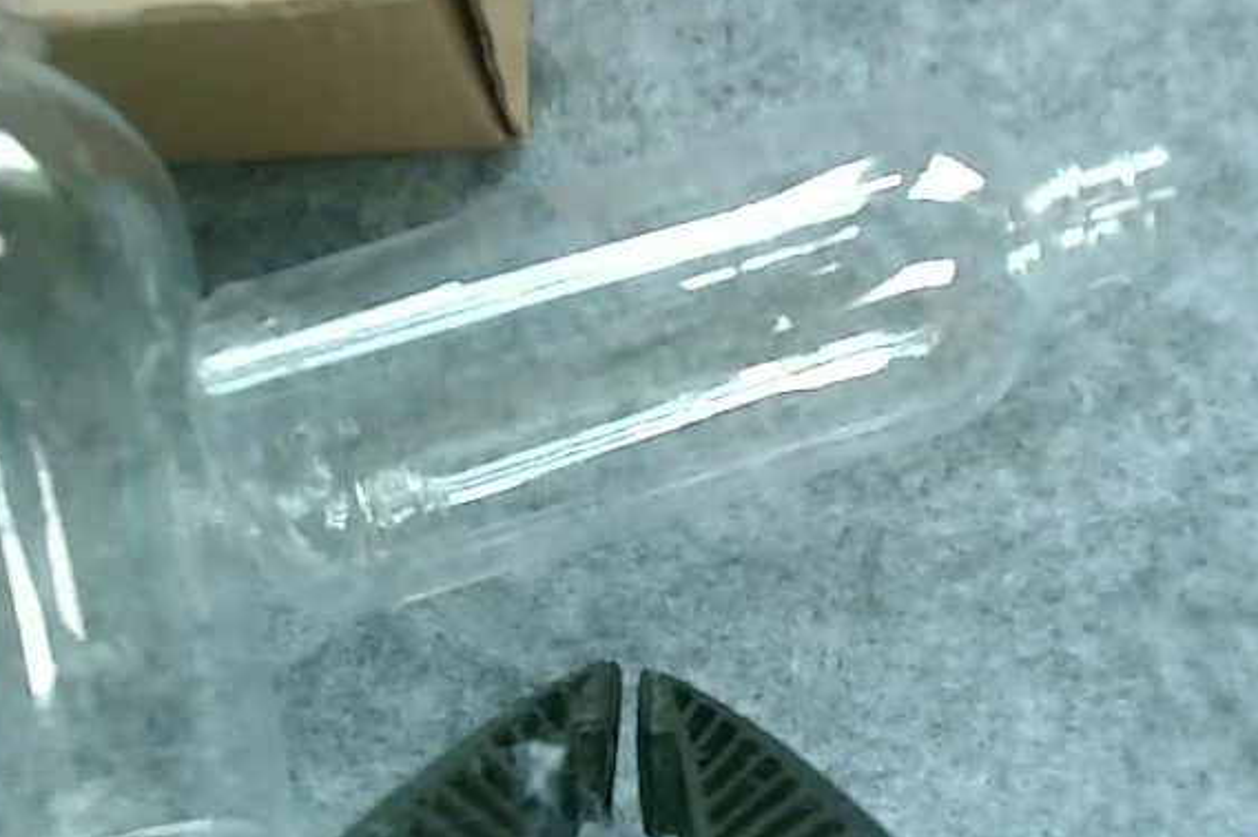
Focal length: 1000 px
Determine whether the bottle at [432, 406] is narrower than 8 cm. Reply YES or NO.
YES.
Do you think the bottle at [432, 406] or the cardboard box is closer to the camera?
cardboard box
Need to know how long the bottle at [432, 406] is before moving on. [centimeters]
14.2
